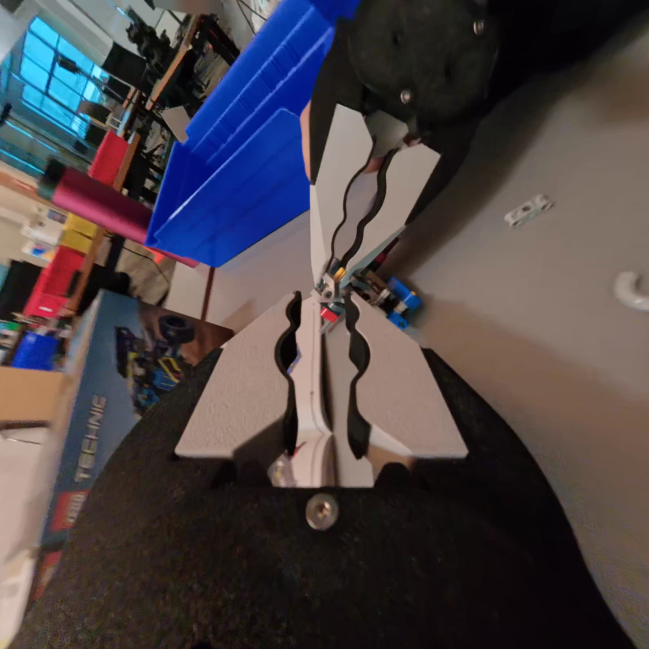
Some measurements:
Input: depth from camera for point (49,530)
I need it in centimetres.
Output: 16.0 cm.
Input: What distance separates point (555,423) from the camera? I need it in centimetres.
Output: 13.7 cm.
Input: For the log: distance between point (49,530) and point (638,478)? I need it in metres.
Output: 0.303 m.
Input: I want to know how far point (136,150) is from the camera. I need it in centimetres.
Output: 176.8 cm.
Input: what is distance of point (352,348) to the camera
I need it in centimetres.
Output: 11.0 cm.
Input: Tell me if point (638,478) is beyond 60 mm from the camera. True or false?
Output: True.
